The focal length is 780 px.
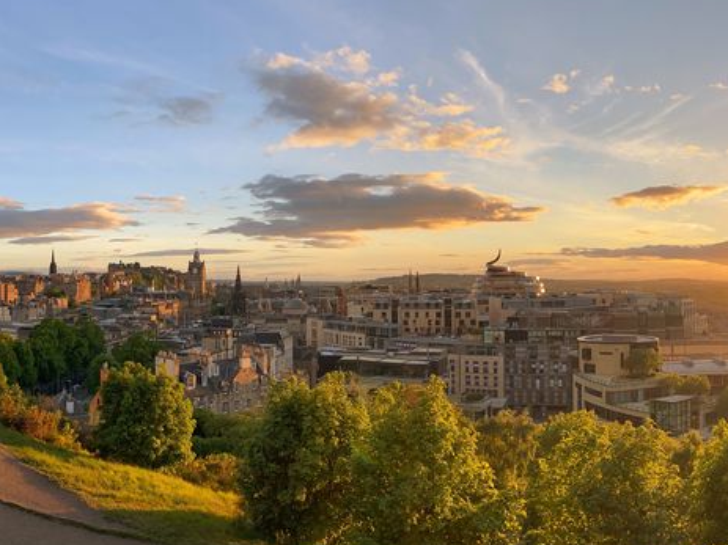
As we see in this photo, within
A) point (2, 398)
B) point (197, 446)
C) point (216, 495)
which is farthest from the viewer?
point (197, 446)

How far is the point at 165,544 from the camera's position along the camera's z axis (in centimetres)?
2057

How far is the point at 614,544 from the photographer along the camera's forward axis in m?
19.8

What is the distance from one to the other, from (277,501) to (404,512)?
4.15 metres

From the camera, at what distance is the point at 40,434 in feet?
105

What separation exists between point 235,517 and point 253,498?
249 cm

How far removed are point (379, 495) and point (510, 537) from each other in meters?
3.52

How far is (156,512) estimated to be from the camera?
22994mm

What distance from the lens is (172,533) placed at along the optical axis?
69.9 feet

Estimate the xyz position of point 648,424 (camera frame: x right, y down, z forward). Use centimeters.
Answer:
(804, 430, 2141)

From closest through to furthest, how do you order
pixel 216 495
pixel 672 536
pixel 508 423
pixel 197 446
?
pixel 672 536
pixel 216 495
pixel 197 446
pixel 508 423

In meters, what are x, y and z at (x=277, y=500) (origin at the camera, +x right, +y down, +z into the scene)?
(-2.29, 6.22, 21.76)

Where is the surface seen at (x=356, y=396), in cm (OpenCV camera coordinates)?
(-20, 442, 2801)

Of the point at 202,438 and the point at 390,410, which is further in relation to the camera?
the point at 202,438

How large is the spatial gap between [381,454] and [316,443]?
234cm

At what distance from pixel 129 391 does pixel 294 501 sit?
40.1 feet

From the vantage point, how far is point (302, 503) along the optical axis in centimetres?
2177

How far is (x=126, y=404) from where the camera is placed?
31.3 metres

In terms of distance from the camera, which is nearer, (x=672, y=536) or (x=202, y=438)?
(x=672, y=536)

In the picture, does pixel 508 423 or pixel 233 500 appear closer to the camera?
pixel 233 500

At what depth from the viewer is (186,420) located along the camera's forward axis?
106 ft

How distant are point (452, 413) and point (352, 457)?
286cm

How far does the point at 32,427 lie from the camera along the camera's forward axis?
3215 cm
